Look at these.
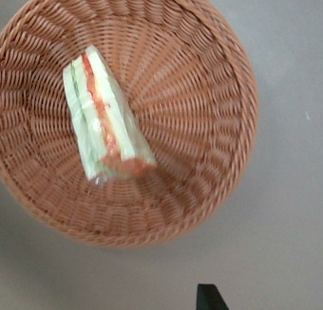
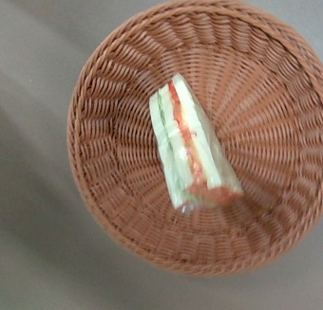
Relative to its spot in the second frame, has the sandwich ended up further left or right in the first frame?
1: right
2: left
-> 2
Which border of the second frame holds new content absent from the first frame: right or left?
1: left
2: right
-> 1
